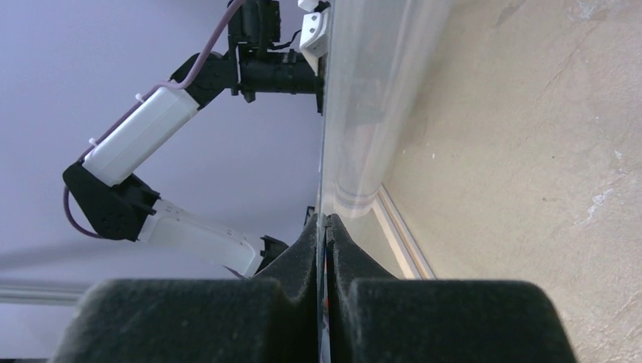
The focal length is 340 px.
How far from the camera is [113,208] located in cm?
49.1

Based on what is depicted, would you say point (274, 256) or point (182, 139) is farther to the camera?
point (182, 139)

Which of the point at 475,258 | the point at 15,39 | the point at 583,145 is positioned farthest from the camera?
the point at 15,39

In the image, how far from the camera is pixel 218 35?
43.6 cm

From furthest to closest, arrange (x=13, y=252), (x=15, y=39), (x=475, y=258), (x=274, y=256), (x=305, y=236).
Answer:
(x=13, y=252) → (x=15, y=39) → (x=274, y=256) → (x=475, y=258) → (x=305, y=236)

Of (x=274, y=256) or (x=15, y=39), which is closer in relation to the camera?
(x=274, y=256)

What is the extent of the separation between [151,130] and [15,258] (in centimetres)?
65.7

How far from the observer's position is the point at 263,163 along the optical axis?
2.822ft

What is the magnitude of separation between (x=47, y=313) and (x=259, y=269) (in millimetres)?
795

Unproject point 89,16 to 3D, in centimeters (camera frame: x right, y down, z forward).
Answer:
(-48.8, -34.8, 71.5)

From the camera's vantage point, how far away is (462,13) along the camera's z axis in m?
0.360

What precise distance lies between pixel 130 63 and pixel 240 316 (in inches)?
34.35

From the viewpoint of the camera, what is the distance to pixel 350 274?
0.264 ft

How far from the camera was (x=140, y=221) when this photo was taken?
1.668 ft

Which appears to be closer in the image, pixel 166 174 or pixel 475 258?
pixel 475 258

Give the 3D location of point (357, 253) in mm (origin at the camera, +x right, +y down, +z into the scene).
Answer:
(11, 21, 96)

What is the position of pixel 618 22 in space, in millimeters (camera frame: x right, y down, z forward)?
(182, -98, 200)

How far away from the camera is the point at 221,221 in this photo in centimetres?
88.0

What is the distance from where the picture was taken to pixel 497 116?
28.7 centimetres

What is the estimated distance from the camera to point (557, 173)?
0.224m

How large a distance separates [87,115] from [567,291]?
2.974 ft

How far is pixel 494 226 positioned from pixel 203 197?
2.391ft

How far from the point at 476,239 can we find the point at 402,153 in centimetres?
18.2
